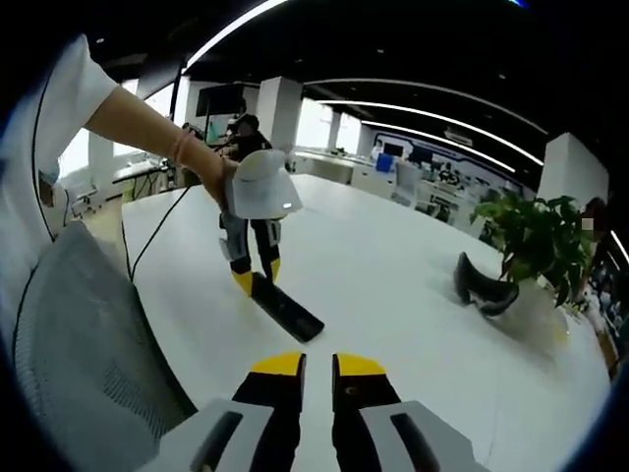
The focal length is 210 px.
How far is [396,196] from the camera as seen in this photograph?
213.2cm

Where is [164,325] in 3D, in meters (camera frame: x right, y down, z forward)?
(-0.205, 0.101, 0.212)

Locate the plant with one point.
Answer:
(535, 241)

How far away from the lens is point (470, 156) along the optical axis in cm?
385.7

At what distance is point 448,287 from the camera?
404 mm

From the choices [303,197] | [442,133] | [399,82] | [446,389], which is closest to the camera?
[446,389]

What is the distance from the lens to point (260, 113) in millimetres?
3240

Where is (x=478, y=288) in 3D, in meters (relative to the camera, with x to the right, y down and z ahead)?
(0.366, 0.085, 0.358)

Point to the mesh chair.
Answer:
[83,354]

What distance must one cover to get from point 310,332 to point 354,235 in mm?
366

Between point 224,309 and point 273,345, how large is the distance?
0.301 ft

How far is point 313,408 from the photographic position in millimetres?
168

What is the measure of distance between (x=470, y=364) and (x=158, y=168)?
3.995 ft

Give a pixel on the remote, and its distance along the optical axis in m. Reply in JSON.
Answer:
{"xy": [288, 310], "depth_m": 0.273}

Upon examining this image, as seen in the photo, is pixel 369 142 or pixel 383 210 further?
pixel 369 142

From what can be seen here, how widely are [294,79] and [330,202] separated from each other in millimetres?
3740

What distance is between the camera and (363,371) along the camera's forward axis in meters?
0.084

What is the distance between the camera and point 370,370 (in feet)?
0.280

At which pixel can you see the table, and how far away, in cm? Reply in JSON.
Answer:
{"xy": [392, 295], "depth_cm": 35.7}

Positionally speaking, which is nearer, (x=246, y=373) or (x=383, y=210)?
(x=246, y=373)

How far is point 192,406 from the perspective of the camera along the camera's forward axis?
13.9 cm
